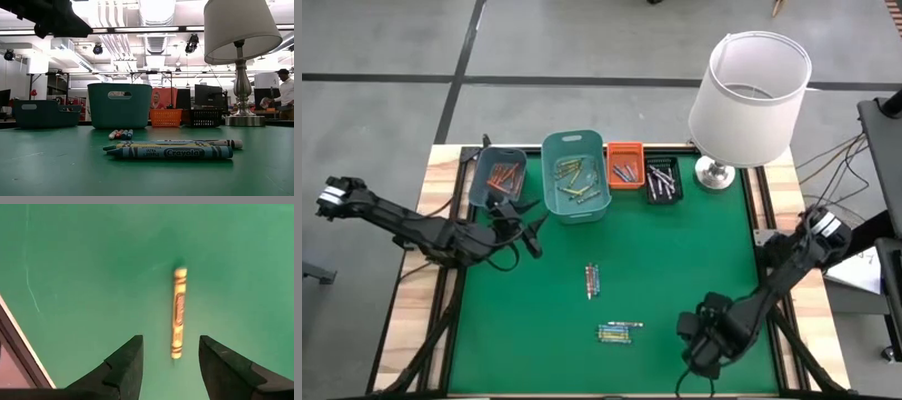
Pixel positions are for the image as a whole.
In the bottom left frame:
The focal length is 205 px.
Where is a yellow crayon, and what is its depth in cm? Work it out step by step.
Location: (177, 313)
Edge pixels: (175, 359), (181, 267)
Span in pixels = √((181 − 175)² + (359 − 267)²) = 92 px
True span ≈ 8.1 cm
Distance from the camera = focal length × true span ÷ span in pixels = 205 × 8.1 ÷ 92 = 18.0 cm
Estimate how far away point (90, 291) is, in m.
0.169
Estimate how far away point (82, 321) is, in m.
0.179
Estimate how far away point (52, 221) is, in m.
0.151
